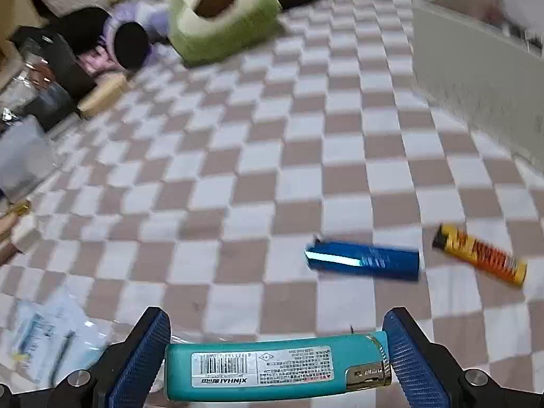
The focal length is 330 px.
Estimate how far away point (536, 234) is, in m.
0.207
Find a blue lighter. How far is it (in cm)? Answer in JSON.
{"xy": [334, 257], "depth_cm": 22.3}
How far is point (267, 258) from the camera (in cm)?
24.1
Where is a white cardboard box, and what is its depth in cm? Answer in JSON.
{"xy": [469, 61], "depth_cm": 23.7}
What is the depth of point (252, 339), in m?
0.208
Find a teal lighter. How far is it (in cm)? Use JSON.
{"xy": [299, 368], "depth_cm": 10.4}
